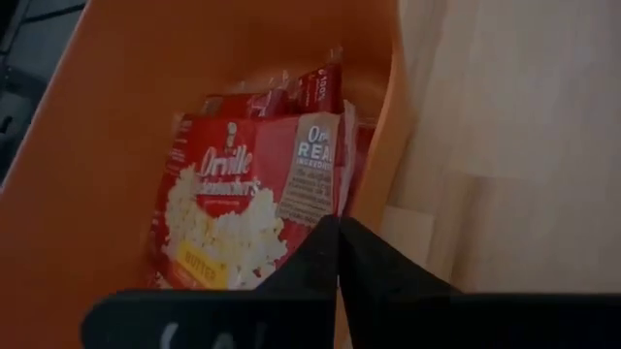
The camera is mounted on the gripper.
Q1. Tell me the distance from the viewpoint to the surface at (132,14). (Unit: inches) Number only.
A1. 7.5

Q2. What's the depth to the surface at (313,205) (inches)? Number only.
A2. 5.7

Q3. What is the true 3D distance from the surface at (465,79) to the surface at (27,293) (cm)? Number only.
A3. 28.2

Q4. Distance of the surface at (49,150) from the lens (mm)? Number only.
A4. 178

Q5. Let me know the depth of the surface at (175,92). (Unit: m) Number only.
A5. 0.224

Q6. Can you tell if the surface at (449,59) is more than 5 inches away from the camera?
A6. Yes.

